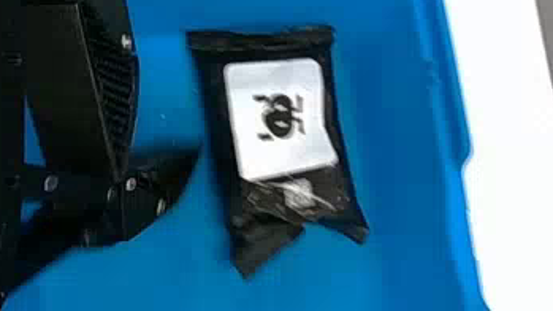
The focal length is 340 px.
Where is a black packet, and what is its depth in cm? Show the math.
Pixel: (266, 72)
Edges: (260, 33), (301, 232)
Size in the image = sqrt((301 - 260)^2 + (232 - 33)^2) = 203 px
Actual size ≈ 12.1 cm
Depth = focal length * actual size / size in the image = 340 * 12.1 / 203 = 20.3 cm
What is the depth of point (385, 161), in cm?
22.2
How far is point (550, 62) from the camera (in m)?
1.518
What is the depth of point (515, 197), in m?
0.290
